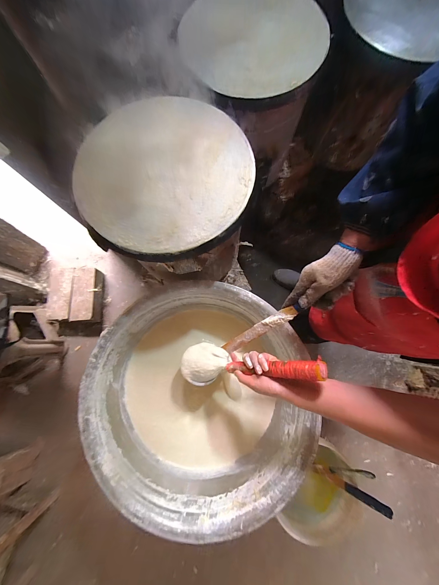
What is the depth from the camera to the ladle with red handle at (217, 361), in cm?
48.1
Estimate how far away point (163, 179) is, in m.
0.46
